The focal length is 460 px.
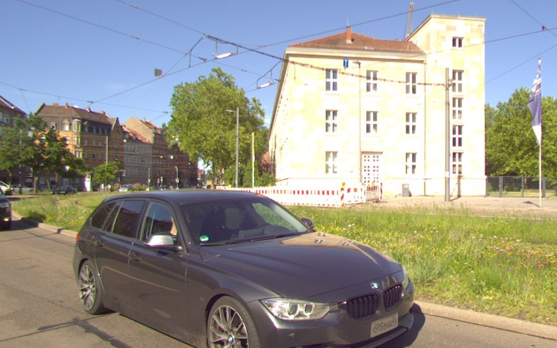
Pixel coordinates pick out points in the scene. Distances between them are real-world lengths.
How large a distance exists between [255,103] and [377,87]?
30.6 meters

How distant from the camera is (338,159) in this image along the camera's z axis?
129ft

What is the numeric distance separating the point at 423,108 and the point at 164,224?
124 ft

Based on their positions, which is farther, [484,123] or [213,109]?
[213,109]

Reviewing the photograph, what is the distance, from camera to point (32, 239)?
1375cm

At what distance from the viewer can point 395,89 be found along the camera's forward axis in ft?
131

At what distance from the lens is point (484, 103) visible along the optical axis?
127 ft

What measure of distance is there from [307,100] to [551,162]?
44.9 metres

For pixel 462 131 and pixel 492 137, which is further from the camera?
pixel 492 137

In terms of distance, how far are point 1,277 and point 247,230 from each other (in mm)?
4800

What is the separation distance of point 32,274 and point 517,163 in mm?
63490

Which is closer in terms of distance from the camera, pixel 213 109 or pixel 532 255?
pixel 532 255

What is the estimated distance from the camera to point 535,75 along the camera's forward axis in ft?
67.7

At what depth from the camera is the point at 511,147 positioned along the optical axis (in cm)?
6006

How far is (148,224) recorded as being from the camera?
5.11 meters

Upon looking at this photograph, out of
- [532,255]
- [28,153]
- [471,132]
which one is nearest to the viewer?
[532,255]

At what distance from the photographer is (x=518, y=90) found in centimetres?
6303

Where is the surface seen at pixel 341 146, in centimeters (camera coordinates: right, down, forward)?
(549, -237, 3942)

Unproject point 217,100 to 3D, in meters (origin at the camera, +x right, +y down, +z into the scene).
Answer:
(-8.27, -9.84, 65.31)

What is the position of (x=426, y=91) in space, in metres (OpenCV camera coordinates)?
(13.10, -7.13, 39.47)

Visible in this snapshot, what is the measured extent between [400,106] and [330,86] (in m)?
6.51

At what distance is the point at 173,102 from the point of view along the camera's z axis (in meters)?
64.5

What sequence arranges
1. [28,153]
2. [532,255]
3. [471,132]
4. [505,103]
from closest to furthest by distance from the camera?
[532,255], [471,132], [505,103], [28,153]
